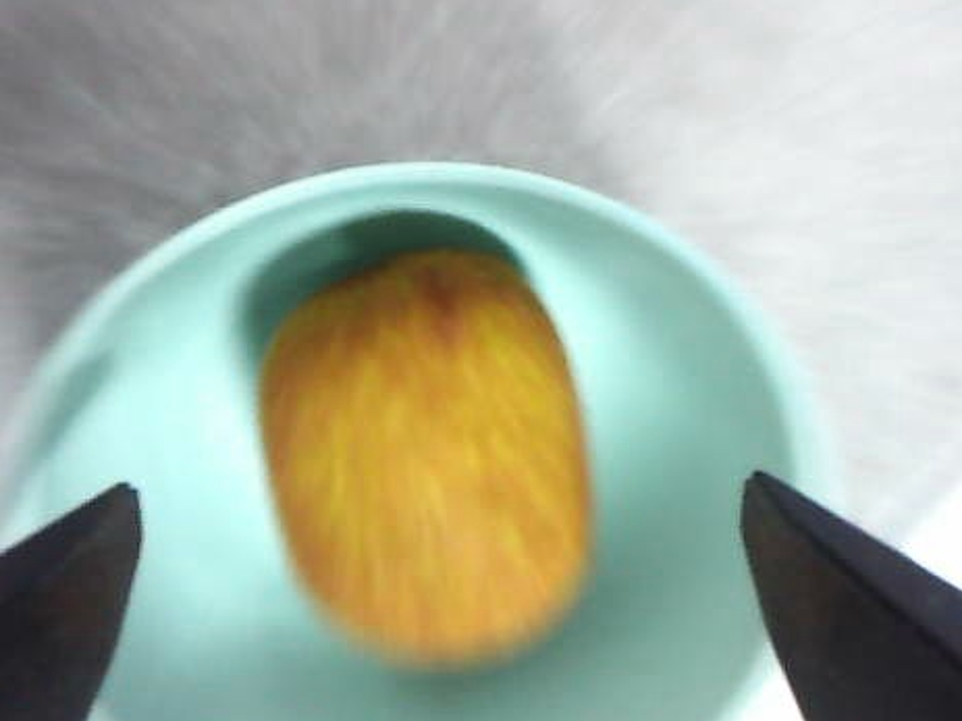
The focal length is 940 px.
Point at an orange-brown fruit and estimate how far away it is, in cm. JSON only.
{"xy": [429, 454], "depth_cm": 14.2}
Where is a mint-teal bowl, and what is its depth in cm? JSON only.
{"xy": [680, 576], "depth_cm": 19.6}
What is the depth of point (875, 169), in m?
0.176
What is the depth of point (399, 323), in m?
0.145
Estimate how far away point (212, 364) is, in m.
0.179
